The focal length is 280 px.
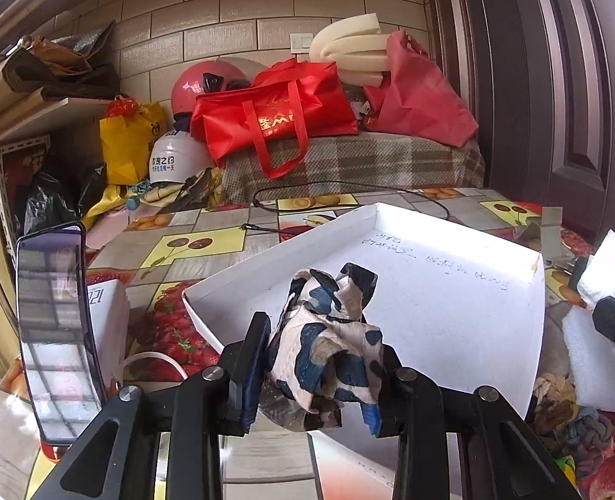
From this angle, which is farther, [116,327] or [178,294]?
[178,294]

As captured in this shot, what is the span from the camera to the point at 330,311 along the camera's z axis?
83 mm

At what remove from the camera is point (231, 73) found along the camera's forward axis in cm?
69.2

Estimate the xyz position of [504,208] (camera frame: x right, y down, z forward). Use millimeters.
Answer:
(423, -91, 492)

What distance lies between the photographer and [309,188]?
2.315 ft

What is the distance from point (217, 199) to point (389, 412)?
734 mm

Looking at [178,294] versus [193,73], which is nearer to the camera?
[178,294]

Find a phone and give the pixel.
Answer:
(55,335)

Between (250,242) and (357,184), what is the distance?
355mm

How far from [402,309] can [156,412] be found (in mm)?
229

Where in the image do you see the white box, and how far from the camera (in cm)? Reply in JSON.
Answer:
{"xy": [457, 312], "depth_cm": 23.7}

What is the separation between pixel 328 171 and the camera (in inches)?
27.30

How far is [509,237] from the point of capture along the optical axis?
38.7 centimetres

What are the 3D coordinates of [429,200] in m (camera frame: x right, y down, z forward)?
(0.259, -0.106, 0.551)

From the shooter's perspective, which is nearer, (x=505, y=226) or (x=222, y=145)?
(x=505, y=226)

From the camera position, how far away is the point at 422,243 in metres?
0.365

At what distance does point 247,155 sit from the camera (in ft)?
2.156

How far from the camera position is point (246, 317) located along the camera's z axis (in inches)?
9.64

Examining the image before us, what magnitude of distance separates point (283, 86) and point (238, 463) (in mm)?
710
